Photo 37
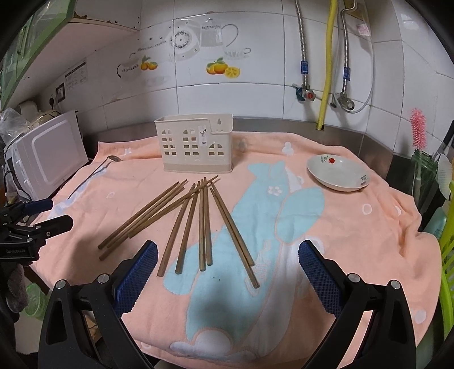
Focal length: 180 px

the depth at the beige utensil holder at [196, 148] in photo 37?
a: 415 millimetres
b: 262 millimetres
a

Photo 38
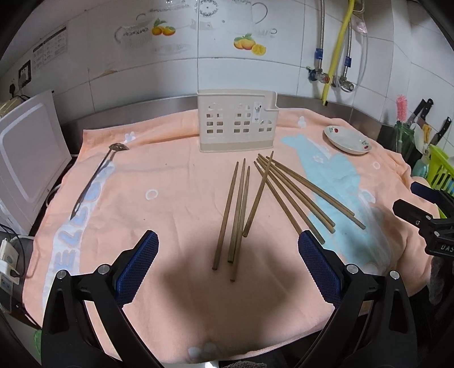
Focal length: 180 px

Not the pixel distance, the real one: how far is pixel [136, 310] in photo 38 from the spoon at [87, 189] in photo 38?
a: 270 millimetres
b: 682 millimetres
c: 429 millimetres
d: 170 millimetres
a

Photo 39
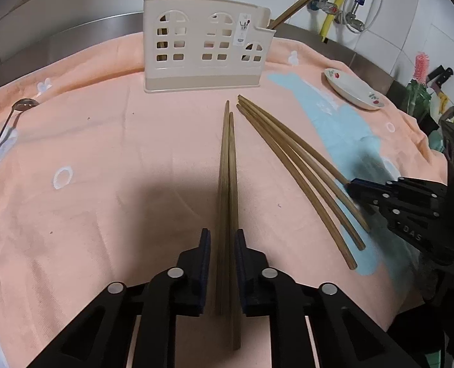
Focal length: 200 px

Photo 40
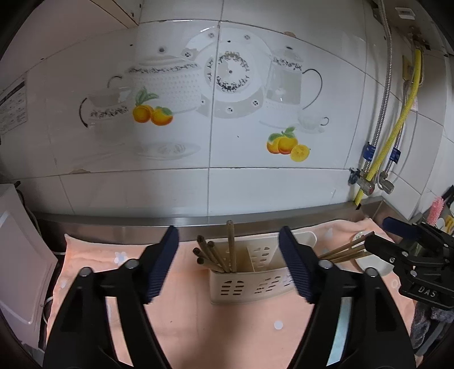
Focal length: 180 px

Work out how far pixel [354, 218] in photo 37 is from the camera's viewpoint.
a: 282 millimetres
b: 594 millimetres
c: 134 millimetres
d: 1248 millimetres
a

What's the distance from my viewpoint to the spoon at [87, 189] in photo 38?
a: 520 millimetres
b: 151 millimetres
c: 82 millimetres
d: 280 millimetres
d

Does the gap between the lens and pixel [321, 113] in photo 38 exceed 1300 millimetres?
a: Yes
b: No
b

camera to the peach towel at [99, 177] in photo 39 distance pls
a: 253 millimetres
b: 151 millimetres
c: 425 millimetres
b

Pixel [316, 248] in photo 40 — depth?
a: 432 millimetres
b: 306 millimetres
a

